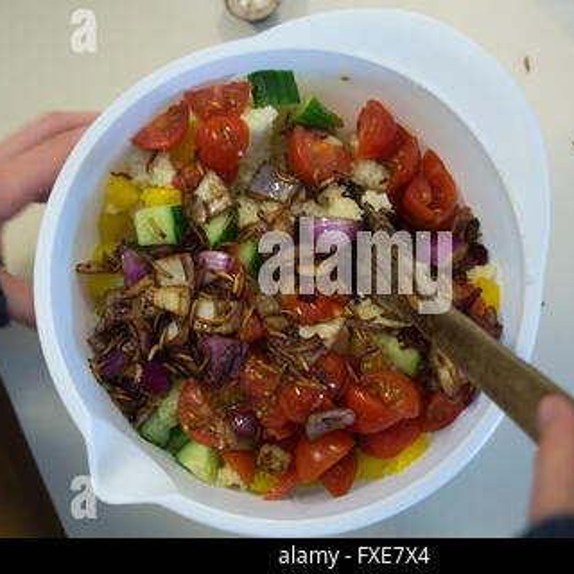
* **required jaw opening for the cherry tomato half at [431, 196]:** 2.8 centimeters
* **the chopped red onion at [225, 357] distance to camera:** 40.2 centimeters
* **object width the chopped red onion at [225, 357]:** 2.0 centimeters
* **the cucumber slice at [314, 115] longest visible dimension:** 2.6 centimeters
